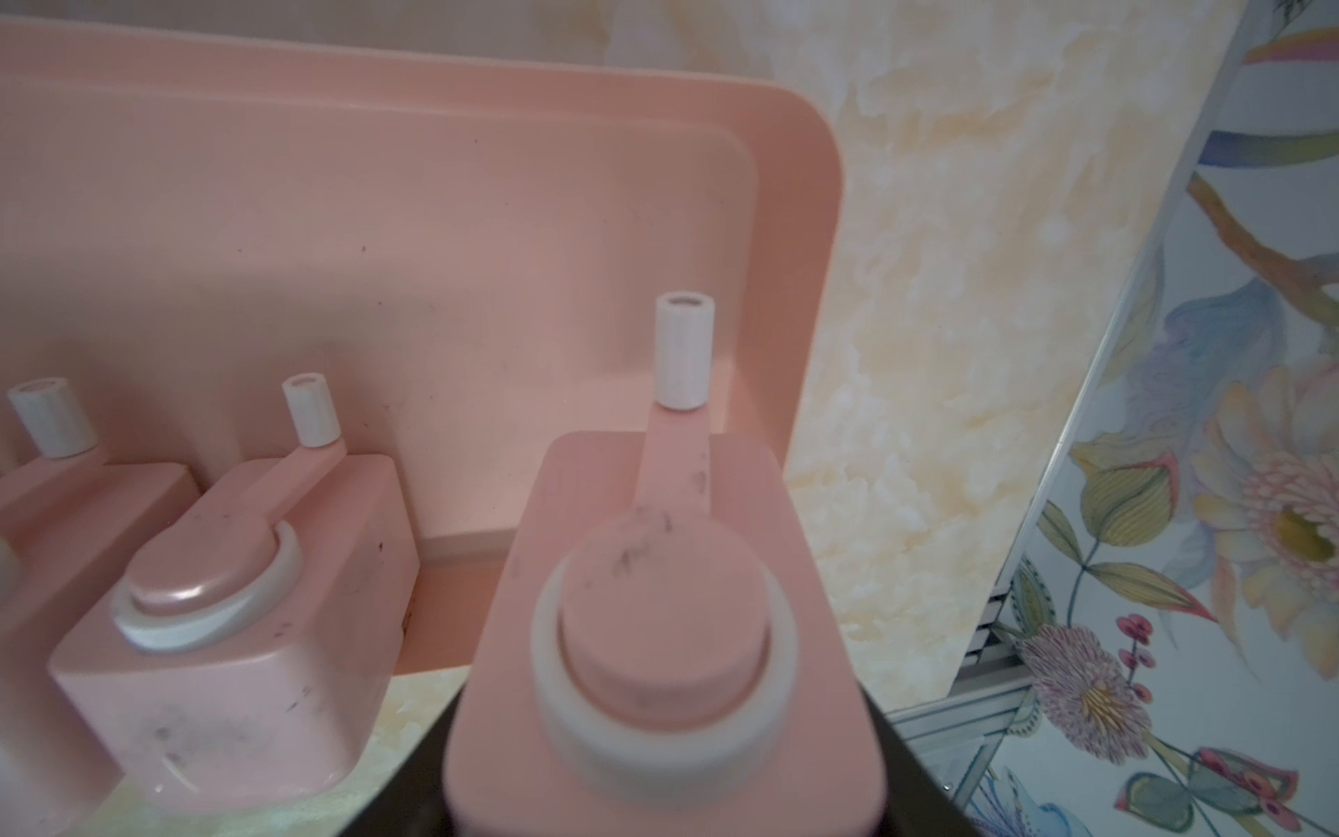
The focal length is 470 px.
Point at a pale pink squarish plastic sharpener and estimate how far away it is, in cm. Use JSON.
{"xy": [225, 667], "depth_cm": 10.6}
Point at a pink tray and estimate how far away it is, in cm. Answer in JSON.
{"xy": [425, 228], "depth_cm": 14.5}
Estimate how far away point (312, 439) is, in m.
0.146
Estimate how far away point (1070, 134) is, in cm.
17.7
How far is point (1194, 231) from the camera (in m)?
0.249
